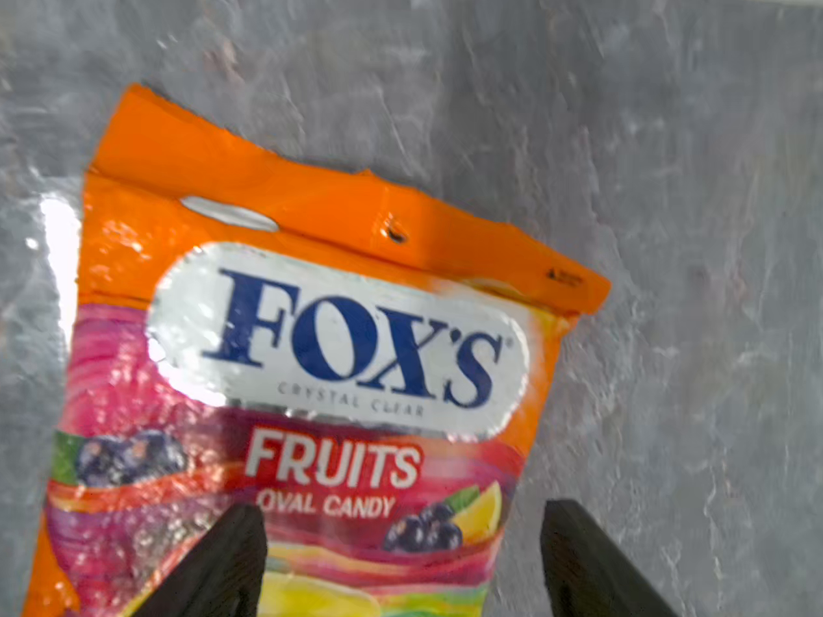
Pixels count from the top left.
How far do I need to slide sideways to line up with the crinkly magenta bag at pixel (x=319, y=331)? A rough figure will do. Answer: 2cm to the left.
How far forward, along the gripper's axis, is the crinkly magenta bag from the tips of the jaws? A rough figure will do. Answer: 3cm.
